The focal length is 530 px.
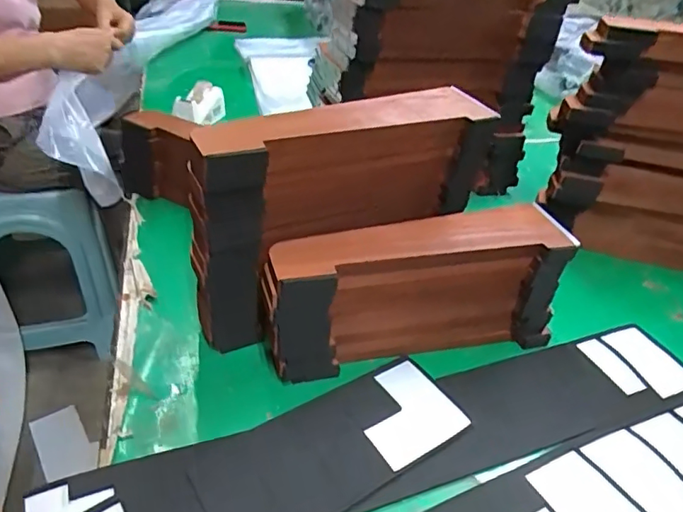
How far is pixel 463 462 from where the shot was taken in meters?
0.46

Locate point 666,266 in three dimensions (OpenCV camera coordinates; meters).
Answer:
(0.444, 0.014, 0.742)

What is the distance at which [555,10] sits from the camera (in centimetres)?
71.1

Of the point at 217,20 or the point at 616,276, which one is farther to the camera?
the point at 217,20

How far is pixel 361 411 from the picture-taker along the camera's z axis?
468mm

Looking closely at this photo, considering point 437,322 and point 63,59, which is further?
point 63,59

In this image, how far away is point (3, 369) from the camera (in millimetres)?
1181

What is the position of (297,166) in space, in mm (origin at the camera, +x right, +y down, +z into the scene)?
(-38, -76, 446)

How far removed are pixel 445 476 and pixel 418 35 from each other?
0.49 metres

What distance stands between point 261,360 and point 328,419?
0.333 feet

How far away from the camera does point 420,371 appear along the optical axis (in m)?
0.52

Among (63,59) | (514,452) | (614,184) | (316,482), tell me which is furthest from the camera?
(63,59)

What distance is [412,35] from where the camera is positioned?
0.64 m

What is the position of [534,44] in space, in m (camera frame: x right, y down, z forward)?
(0.259, -0.286, 0.724)

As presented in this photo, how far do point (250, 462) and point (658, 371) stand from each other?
582 mm

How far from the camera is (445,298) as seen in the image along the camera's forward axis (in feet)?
1.69

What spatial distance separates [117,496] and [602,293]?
1.890 feet

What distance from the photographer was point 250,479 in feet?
1.33

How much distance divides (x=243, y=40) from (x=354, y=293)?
1.18m

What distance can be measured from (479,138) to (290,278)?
25.0cm

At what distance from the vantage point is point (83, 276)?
1189 millimetres

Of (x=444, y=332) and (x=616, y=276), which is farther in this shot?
(x=616, y=276)

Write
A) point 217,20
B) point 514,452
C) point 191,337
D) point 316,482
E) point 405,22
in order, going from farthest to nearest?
point 217,20
point 405,22
point 191,337
point 514,452
point 316,482
